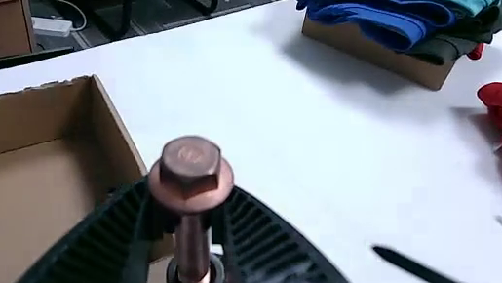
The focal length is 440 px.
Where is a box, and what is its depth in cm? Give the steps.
Location: (344, 38)
Edges: (304, 22), (447, 77)
Size in pixels = √((447 - 304)² + (77 - 22)²) = 153 px
True size ≈ 13.7 cm
Depth = focal length · true size / size in pixels = 440 · 13.7 / 153 = 39.4 cm
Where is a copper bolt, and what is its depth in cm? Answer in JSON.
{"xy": [191, 180], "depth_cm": 10.9}
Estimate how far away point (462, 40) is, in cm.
37.1
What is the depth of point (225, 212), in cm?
10.9
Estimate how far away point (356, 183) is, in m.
0.313
